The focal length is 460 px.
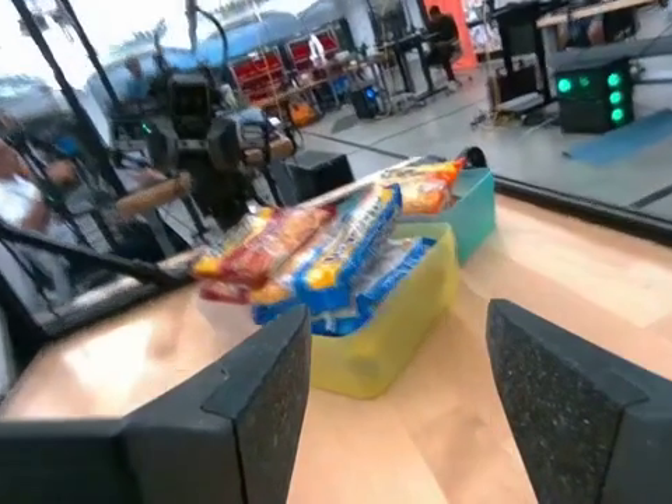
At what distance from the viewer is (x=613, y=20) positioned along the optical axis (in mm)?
3321

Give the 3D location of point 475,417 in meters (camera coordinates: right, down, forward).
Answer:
(0.096, 0.115, 0.309)

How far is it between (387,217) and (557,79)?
3.60 metres

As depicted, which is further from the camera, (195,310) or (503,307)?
(195,310)

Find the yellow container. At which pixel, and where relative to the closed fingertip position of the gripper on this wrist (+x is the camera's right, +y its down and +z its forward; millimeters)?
[384, 321], offset (23, 36, 246)

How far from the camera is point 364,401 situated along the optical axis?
1.191ft

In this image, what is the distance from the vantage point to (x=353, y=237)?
37.0 centimetres

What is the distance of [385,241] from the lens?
1.329 feet

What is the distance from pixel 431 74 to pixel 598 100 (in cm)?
212.4

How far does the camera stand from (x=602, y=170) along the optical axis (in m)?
2.67

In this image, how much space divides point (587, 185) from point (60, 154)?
2785 mm

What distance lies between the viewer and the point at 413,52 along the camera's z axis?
190.77 inches

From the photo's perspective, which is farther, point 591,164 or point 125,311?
point 591,164

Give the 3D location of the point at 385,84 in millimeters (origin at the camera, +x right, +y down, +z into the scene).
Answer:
(545, -1821, 4912)

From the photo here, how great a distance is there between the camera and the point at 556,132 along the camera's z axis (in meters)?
3.58

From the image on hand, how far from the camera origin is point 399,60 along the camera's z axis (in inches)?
191.03

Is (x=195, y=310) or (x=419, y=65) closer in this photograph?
(x=195, y=310)

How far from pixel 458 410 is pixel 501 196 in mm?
397
